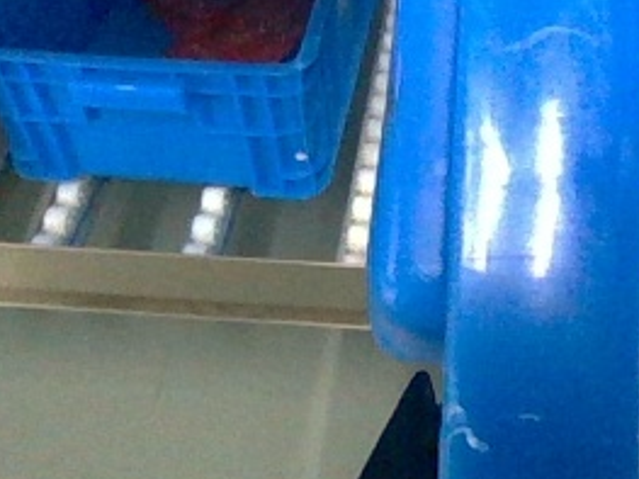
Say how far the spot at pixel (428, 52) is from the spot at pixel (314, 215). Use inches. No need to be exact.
34 in
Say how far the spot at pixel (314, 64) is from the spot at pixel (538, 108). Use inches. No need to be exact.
31 in
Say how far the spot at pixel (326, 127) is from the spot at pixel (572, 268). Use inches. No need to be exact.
34 in
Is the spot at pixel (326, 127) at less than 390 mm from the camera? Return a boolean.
False
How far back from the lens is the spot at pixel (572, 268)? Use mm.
68 mm
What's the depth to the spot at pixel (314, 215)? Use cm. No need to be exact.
94 cm
